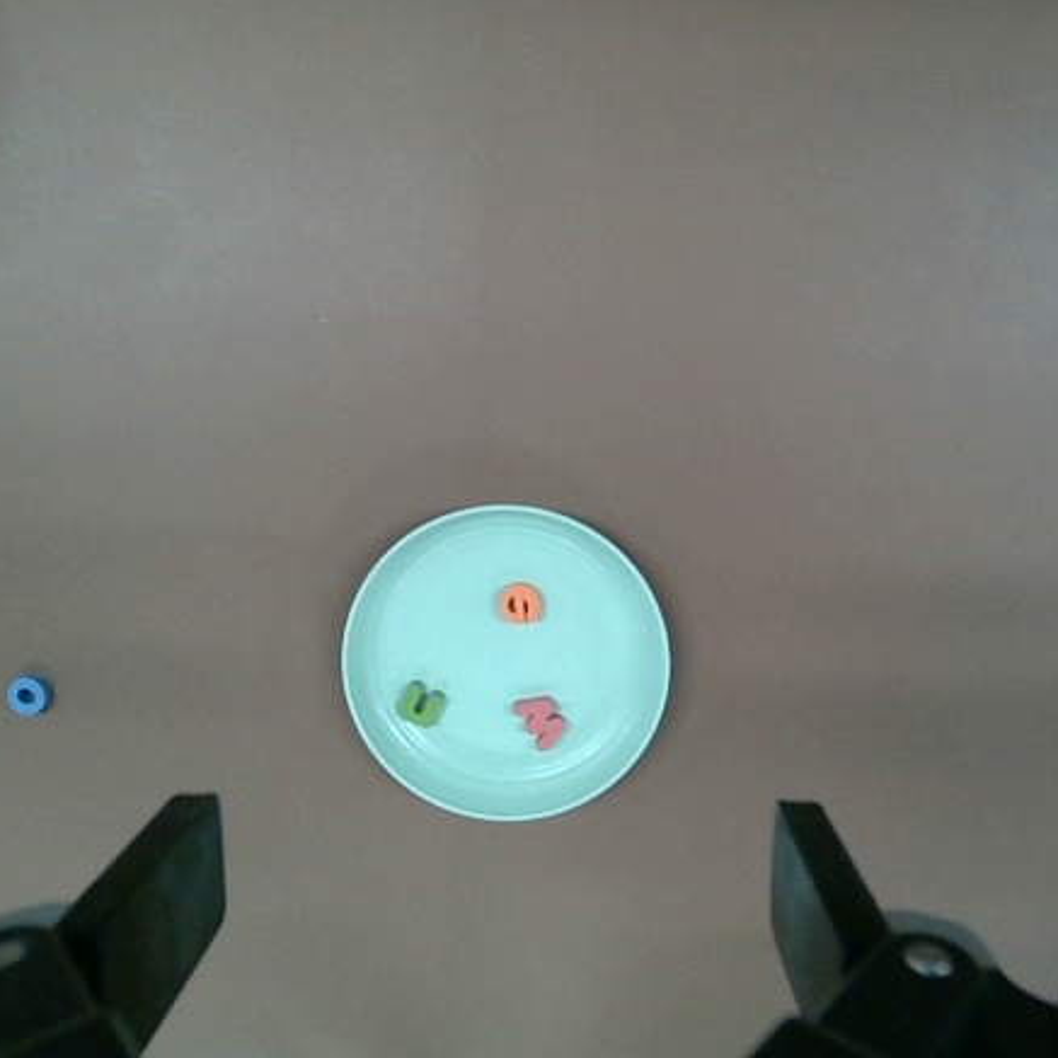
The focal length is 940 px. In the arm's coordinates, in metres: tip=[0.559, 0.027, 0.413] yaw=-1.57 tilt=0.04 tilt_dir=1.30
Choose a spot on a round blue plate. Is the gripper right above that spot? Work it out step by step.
Round blue plate: pixel (441, 669)
Going straight down, the gripper lands at: (572, 507)
Offset right in the image: about -0.083 m
Offset up in the image: about -0.101 m
Image right, in the arm's axes = (cos(yaw), sin(yaw)) = (cos(-1.57), sin(-1.57)) = (0.001, -1.000)
Image up, in the arm's axes = (-sin(yaw), cos(yaw)) = (1.000, 0.001)
Move = offset right * image right + offset up * image up = -0.083 * (0.001, -1.000) + (-0.101) * (1.000, 0.001) = (-0.101, 0.083) m
Target = tip + move = (0.559, 0.027) + (-0.101, 0.083) = (0.458, 0.110) m
Length of the move = sqrt((-0.101)^2 + 0.083^2) = 0.131 m
Lined up (within 0.02 m)? 0.131 >= 0.02, so no
